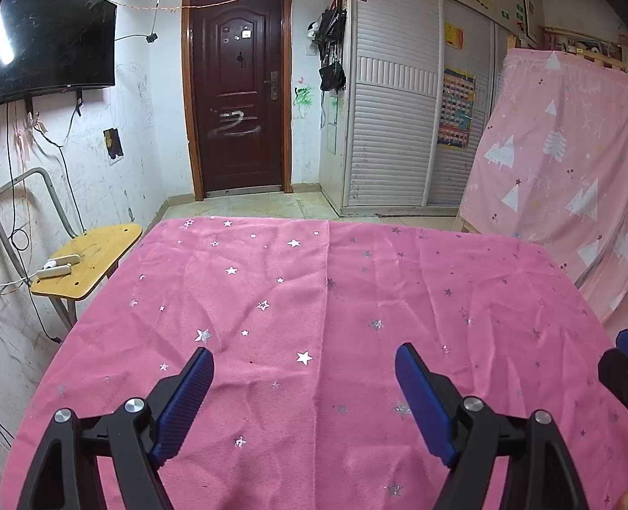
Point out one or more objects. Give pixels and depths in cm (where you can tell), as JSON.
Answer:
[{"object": "brown door", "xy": [238, 91], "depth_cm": 197.5}, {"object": "pink curtain", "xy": [568, 153]}, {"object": "wall television", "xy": [51, 46]}, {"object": "wooden chair", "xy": [87, 260], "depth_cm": 59.8}]

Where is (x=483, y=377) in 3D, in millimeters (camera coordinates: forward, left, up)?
(154, -122, -84)

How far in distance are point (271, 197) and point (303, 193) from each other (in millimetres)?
301

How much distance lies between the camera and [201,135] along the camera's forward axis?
2.089 metres

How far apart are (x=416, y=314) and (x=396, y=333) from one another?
30mm

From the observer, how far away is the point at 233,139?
7.197 ft

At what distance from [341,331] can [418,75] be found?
209.1 centimetres

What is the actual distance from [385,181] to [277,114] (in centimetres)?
109.4

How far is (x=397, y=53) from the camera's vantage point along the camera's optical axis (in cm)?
146.7

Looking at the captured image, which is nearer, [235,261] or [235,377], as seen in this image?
[235,377]

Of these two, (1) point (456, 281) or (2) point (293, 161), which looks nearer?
(1) point (456, 281)

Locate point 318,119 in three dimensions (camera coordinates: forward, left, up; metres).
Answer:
(2.208, -0.050, 1.197)

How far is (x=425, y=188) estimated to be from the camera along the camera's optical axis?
2114 mm

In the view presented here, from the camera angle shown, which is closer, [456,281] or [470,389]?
[470,389]

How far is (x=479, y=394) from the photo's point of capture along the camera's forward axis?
142 millimetres

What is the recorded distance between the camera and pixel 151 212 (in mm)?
1864

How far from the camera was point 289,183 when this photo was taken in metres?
2.477

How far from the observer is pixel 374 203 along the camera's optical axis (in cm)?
210.7
